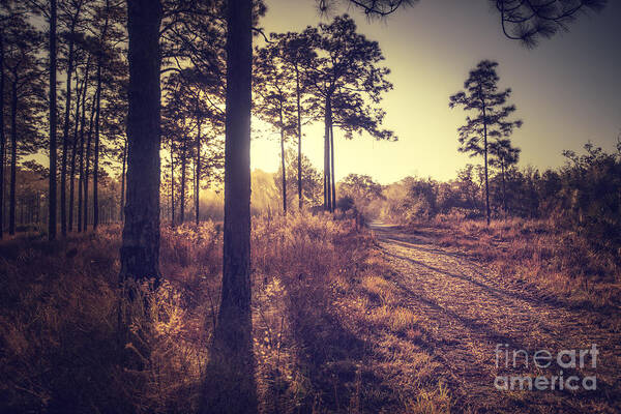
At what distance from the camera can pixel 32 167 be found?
65.0ft

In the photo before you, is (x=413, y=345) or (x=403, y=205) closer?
(x=413, y=345)

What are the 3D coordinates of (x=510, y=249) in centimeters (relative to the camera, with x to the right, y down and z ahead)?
(792, 170, 933)

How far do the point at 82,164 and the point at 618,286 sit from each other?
2991 cm

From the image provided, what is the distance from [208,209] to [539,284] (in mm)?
60310

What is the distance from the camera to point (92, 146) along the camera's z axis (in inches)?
841

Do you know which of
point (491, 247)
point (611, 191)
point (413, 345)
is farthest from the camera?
point (611, 191)

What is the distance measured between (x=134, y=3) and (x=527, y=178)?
28.8 m

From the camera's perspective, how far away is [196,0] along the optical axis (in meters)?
5.18

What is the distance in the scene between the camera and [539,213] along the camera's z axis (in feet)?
58.9

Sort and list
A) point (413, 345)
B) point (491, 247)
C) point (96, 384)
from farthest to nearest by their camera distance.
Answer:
point (491, 247)
point (413, 345)
point (96, 384)

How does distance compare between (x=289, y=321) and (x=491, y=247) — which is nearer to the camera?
(x=289, y=321)

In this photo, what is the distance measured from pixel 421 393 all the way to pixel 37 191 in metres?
65.0

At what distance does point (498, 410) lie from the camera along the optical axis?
8.24ft

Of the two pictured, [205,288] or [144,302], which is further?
[205,288]

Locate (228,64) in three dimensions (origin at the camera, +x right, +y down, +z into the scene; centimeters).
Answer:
(-134, -231, 383)

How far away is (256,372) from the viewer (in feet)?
8.65

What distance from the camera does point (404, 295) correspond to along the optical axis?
5.85 m

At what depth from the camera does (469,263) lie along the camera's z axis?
8.79 meters

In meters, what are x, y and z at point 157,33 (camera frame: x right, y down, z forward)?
(-2.83, -3.21, 4.36)

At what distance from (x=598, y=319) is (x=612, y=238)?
228 inches

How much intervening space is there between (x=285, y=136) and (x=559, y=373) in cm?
1793

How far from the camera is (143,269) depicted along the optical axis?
4062mm
